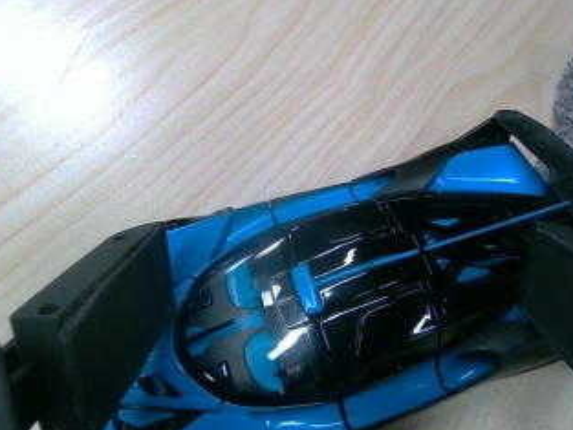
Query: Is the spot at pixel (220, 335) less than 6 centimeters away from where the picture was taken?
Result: nope
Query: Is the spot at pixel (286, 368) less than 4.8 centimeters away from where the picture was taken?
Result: nope
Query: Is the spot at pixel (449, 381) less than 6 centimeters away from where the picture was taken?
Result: nope
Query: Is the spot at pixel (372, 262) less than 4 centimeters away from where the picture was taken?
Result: nope
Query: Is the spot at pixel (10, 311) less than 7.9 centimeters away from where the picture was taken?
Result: nope
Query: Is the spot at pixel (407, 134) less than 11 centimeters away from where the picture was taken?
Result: nope
